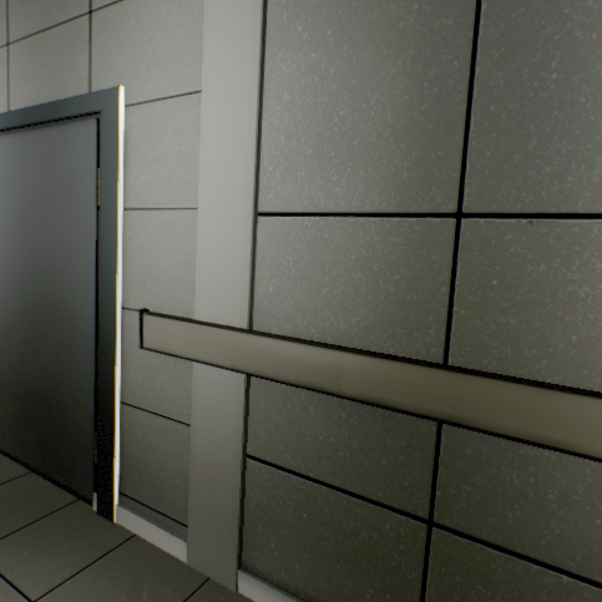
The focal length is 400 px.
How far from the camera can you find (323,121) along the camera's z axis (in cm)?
141

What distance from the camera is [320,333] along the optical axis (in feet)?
4.84

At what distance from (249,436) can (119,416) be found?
83 cm

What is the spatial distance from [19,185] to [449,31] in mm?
2474

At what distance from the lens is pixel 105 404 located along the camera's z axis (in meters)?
2.13

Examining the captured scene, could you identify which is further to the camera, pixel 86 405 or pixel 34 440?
pixel 34 440

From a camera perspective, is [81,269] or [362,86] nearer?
[362,86]

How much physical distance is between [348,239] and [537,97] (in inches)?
26.9

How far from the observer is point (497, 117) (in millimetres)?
1120

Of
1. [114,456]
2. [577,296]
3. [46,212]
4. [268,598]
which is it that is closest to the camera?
[577,296]

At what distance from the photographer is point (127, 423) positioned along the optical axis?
209 cm

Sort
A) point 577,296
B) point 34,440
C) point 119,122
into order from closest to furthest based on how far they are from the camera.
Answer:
point 577,296 → point 119,122 → point 34,440

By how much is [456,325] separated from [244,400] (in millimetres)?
895

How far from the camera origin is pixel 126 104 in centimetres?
193

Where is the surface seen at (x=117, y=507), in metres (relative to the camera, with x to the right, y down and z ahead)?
(-0.95, 1.08, 2.15)

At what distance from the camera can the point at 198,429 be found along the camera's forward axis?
1797 millimetres

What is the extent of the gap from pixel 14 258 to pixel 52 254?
43 cm

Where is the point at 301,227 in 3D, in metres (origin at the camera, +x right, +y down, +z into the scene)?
(0.00, -0.28, 1.49)

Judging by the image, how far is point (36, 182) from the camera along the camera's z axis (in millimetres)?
2341

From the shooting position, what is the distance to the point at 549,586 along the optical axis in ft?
3.75

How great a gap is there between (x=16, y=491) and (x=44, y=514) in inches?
12.9

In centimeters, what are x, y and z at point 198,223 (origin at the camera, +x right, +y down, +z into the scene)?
(-43, -33, 171)

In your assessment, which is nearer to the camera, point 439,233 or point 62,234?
point 439,233
